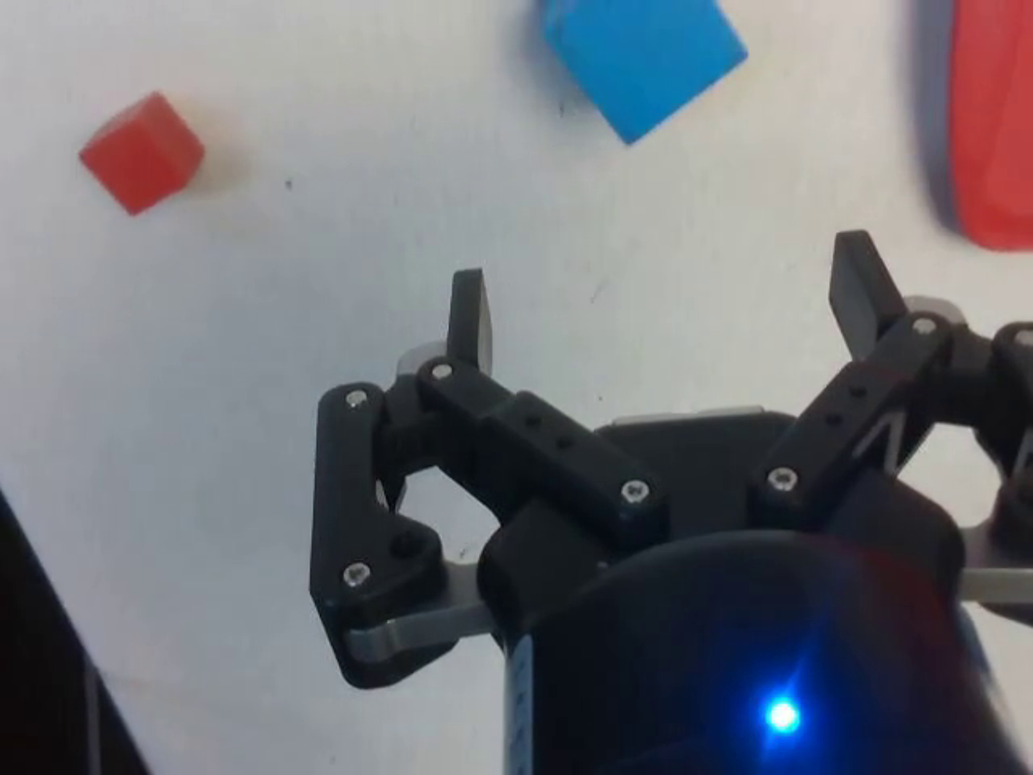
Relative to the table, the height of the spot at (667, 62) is 53 millimeters.
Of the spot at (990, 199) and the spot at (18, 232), the spot at (18, 232) is lower.
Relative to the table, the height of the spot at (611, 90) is 51 millimeters.
